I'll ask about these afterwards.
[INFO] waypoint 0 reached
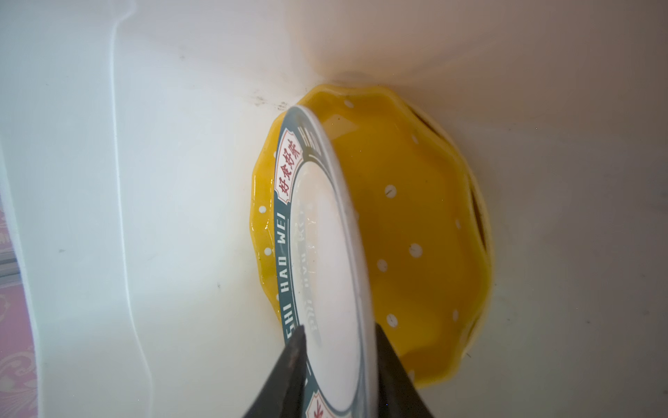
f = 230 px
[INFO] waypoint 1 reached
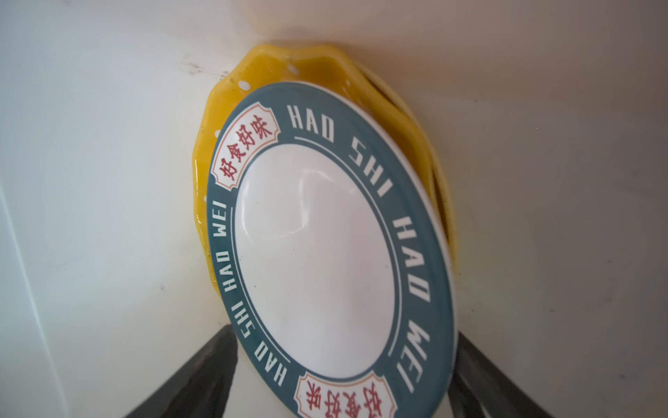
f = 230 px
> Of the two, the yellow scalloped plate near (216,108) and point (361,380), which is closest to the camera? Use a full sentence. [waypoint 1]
Comparing the yellow scalloped plate near (216,108) with point (361,380), the nearer to the camera is point (361,380).
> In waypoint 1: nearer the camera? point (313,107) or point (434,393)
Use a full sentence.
Of the two, point (313,107) and point (434,393), the one nearest the camera is point (434,393).
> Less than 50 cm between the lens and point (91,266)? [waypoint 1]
yes
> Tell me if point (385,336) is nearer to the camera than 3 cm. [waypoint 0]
no
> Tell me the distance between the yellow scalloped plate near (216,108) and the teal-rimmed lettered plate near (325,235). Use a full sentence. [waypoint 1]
Taking depth into account, the yellow scalloped plate near (216,108) and the teal-rimmed lettered plate near (325,235) are 11.1 cm apart.
